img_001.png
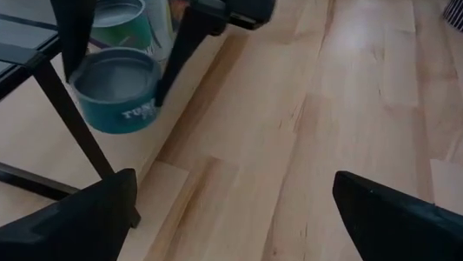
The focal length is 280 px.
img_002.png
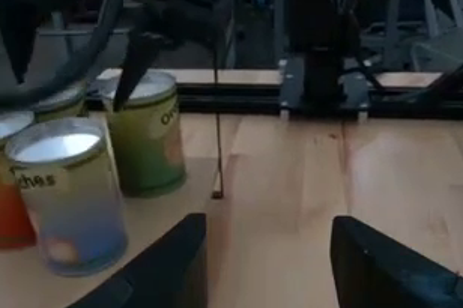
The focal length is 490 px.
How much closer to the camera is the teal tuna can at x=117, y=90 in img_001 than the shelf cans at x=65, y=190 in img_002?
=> 14.4 centimeters
